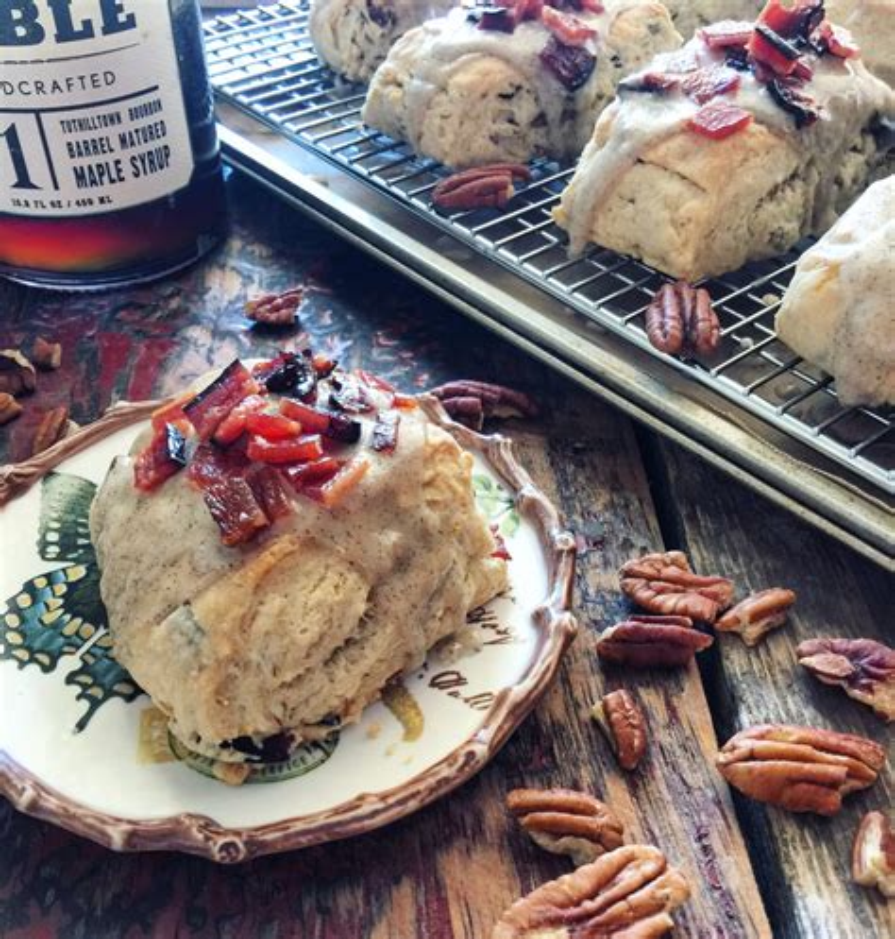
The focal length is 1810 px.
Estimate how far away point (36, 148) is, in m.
0.49
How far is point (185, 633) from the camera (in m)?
0.36
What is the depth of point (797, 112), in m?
0.49
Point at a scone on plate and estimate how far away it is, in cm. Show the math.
Pixel: (287, 554)
Opposite edges: (136, 679), (439, 426)
Apparent size = √((439 - 136)² + (679 - 426)²) = 395 px
Actual size ≈ 8.0 cm
Distance = focal length · actual size / apparent size = 1810 · 8.0 / 395 = 36.7 cm
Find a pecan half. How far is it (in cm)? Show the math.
Pixel: (799, 766)
Opposite edges: (718, 762), (880, 768)
Apparent size = √((880 - 718)² + (768 - 762)²) = 162 px
Actual size ≈ 3.3 cm
Distance = focal length · actual size / apparent size = 1810 · 3.3 / 162 = 36.9 cm
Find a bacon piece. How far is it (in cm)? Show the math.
Pixel: (219, 399)
Opposite edges: (193, 426), (248, 371)
Apparent size = √((248 - 193)² + (426 - 371)²) = 78 px
Actual size ≈ 1.6 cm
Distance = focal length · actual size / apparent size = 1810 · 1.6 / 78 = 37.1 cm
